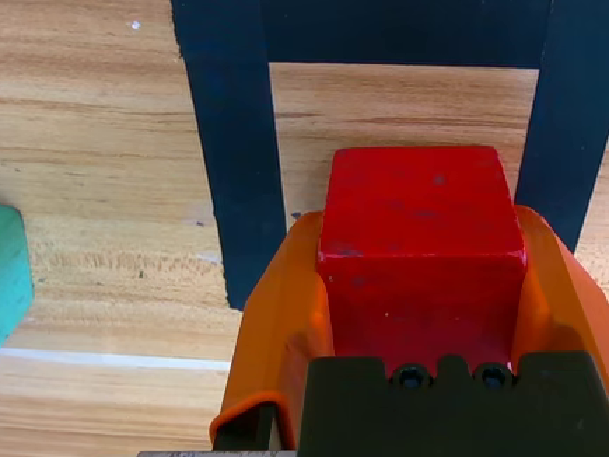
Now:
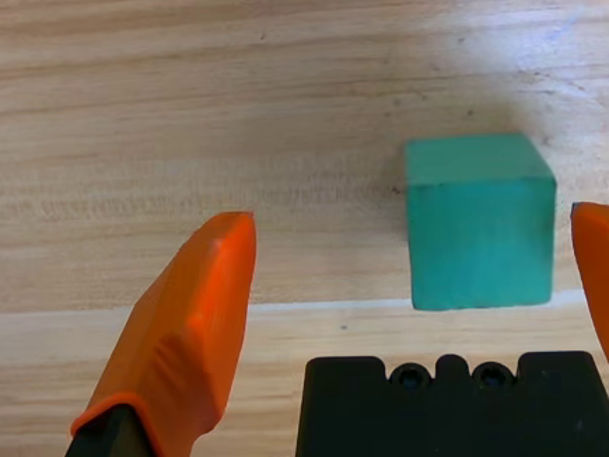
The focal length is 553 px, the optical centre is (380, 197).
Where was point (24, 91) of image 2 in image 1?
out of view
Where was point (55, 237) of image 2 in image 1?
out of view
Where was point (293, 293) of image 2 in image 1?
out of view
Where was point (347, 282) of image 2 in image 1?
out of view
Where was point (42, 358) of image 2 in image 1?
out of view
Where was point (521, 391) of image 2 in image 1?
on the gripper
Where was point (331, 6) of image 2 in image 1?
out of view
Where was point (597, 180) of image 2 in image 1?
[77, 259]
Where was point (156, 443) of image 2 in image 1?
on the gripper
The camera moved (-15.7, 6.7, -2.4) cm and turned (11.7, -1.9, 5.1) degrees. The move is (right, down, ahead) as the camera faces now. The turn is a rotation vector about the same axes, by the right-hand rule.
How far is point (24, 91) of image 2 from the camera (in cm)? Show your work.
Match in image 1: out of view, so can't triangulate
Estimated depth ≈ 18.2 cm
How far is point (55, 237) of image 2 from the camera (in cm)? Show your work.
Match in image 1: out of view, so can't triangulate
Estimated depth ≈ 20.4 cm
